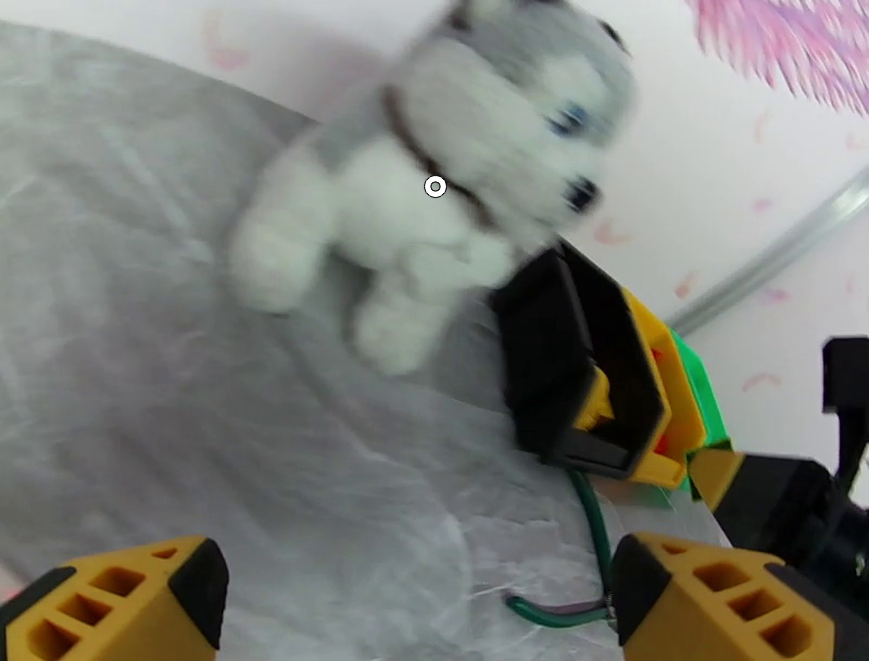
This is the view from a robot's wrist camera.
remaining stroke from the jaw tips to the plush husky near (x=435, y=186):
15 centimeters.
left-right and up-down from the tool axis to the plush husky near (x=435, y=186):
Right by 0 centimeters / up by 6 centimeters.
